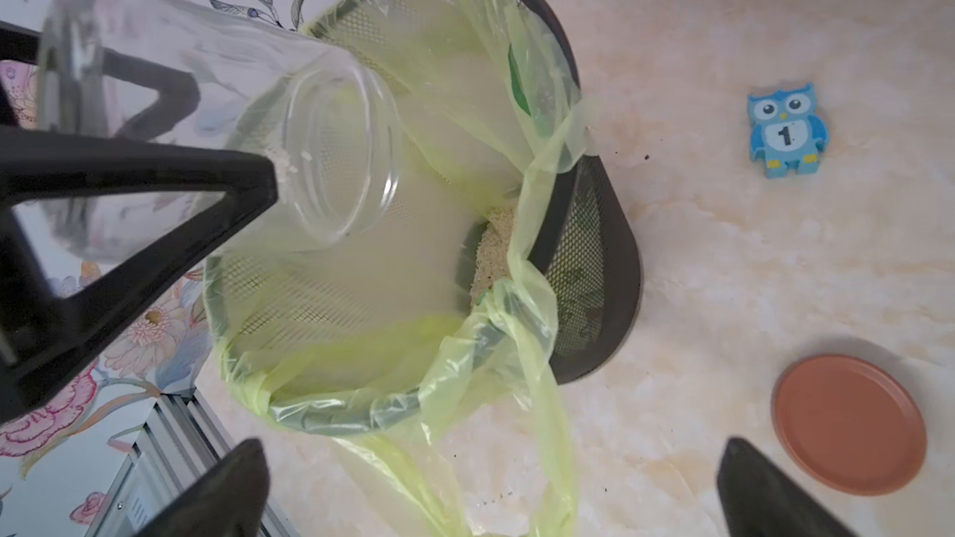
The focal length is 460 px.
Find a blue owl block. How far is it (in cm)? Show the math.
Location: (789, 134)
Edge pixels: (777, 90), (794, 168)
Apparent size = √((794 − 777)² + (168 − 90)²) = 80 px
Actual size ≈ 6.5 cm
Depth = focal length × actual size ÷ apparent size = 460 × 6.5 ÷ 80 = 37.4 cm
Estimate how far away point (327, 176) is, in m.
0.161
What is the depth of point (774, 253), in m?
0.367
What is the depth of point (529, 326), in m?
0.162
